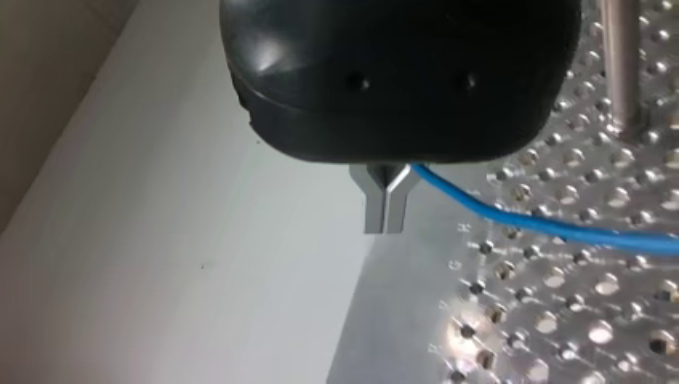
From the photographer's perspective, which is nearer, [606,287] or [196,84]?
[606,287]

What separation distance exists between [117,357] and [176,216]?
1.405 ft

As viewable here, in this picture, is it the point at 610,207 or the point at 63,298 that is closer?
the point at 610,207

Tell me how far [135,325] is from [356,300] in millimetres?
1296

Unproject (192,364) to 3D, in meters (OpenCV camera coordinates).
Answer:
(-0.372, 0.384, 1.194)

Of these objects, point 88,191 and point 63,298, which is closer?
point 63,298

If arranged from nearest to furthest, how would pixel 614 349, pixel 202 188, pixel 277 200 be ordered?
pixel 614 349 < pixel 277 200 < pixel 202 188

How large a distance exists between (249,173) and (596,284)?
1.29 metres

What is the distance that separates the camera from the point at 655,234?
0.20 m

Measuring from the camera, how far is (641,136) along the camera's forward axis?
21.9 centimetres

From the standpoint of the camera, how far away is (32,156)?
6.849 ft

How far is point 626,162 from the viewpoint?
0.713 feet

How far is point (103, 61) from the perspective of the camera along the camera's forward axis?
2.29 m

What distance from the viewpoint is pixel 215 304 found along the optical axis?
124.7 cm

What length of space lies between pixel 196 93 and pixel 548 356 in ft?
5.76

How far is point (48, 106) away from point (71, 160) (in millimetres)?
309

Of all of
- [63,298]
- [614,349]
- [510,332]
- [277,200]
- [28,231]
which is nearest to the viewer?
[614,349]

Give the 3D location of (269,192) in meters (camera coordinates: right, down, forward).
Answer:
(-0.207, -0.040, 1.338)

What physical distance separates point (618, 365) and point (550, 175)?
3.54 inches

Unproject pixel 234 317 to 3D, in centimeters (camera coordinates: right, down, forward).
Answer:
(-27.1, 27.1, 119.5)

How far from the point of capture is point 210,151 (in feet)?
5.13

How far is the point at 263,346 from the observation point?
3.651ft

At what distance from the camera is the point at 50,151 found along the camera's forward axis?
2.14 m
